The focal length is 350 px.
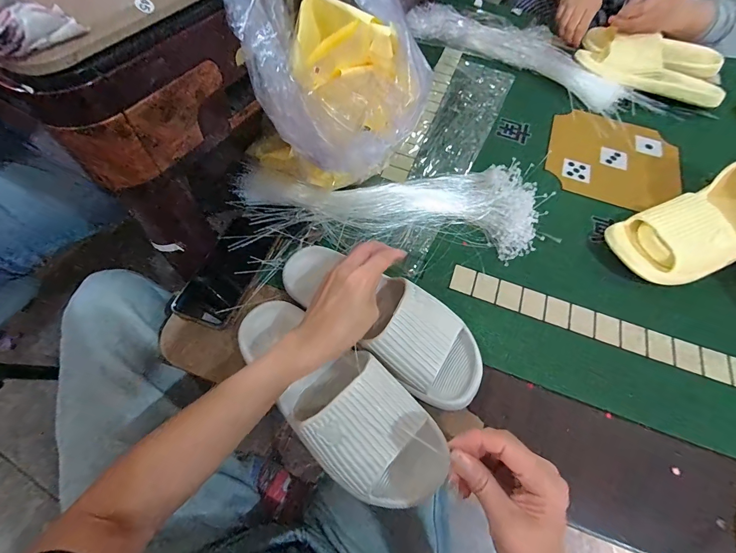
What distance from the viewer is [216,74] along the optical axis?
13.26 inches

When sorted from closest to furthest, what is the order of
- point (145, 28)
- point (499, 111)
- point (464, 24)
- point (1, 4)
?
point (1, 4), point (145, 28), point (499, 111), point (464, 24)

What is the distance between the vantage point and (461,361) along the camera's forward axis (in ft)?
1.270

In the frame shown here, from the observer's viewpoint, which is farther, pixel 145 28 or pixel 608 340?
pixel 608 340

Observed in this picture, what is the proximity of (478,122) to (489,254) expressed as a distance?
0.282 m

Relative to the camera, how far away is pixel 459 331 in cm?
39.0

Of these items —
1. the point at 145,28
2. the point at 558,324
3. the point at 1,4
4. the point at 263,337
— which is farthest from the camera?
the point at 558,324

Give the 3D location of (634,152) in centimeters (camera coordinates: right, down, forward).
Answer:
(45.6, -21.2, 59.8)

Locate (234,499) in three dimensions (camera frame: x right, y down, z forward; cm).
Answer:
(-17.0, 28.2, 44.3)

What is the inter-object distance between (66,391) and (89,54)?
0.347m

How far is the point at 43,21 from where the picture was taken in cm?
22.0

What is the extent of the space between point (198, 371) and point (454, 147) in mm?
502

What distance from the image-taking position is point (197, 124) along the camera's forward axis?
34.5 cm

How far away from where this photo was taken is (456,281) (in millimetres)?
458

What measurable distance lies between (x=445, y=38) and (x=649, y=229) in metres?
0.560

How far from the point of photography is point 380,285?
42.8cm

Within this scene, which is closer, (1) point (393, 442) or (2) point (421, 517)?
(1) point (393, 442)

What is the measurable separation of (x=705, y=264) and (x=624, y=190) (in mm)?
163

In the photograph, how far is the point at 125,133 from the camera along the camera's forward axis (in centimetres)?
28.6

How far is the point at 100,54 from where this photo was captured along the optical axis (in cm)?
25.0

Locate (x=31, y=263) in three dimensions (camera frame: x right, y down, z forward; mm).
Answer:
(-453, -18, 471)

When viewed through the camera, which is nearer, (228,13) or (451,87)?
(228,13)

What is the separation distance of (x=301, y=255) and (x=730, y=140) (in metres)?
0.773
